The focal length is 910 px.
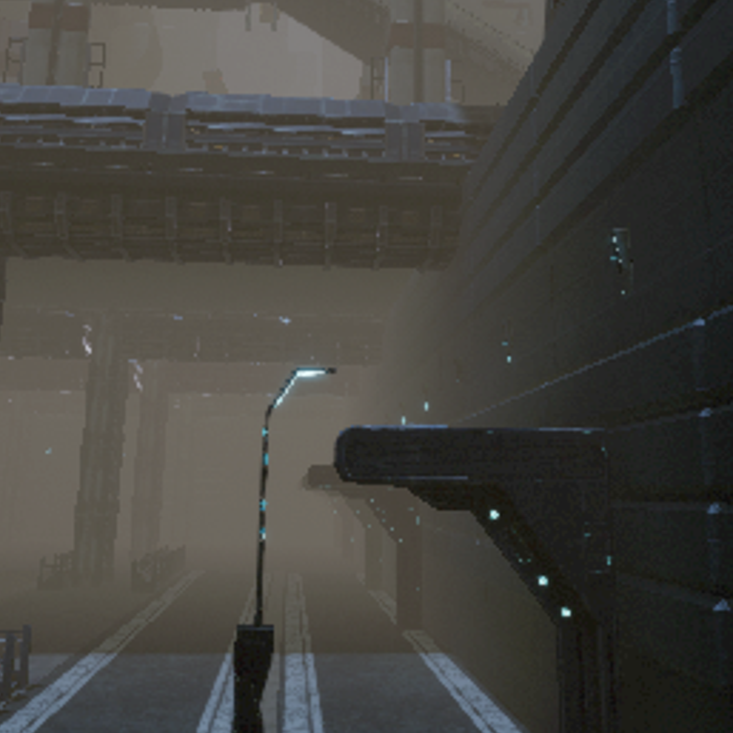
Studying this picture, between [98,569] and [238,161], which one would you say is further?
[98,569]

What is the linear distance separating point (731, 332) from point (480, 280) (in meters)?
12.1

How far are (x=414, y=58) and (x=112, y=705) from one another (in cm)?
2556

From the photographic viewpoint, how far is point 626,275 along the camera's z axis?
40.0 feet

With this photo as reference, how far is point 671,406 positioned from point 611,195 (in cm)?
364

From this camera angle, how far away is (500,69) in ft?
123

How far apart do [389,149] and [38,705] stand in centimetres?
1440

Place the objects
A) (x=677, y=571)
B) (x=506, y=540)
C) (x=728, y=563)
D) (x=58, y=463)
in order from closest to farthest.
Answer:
1. (x=728, y=563)
2. (x=677, y=571)
3. (x=506, y=540)
4. (x=58, y=463)

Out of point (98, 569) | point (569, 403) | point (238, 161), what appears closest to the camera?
point (569, 403)

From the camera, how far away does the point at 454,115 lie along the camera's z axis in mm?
23089

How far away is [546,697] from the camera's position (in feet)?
53.1

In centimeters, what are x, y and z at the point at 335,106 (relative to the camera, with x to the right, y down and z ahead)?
(-81, -680, 2296)

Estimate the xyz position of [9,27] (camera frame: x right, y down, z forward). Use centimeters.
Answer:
(-2090, -2005, 5143)

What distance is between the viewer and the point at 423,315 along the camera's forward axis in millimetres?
29945

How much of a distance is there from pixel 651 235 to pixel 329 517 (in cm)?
7043

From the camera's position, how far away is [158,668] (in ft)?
74.7

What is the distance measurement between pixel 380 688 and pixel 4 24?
152ft

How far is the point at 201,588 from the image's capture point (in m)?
41.0

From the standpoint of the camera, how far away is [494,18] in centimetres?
5185

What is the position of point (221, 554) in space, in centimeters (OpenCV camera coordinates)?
(-970, 1213, 6306)

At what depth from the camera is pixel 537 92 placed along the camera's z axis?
630 inches

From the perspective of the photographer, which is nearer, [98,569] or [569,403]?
[569,403]

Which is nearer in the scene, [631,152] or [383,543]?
[631,152]
